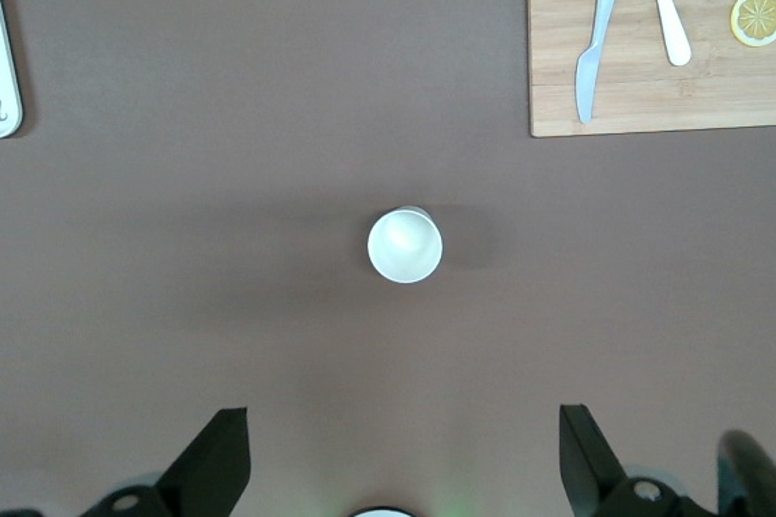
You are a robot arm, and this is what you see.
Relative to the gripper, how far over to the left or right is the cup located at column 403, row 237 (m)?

My estimate is 0.024 meters to the left.

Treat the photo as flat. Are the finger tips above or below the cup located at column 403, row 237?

The finger tips appear below the cup located at column 403, row 237 in the photo.

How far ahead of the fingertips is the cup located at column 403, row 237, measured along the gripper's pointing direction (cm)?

Something like 42.3 centimeters.

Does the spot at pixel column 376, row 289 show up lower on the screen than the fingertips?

No.

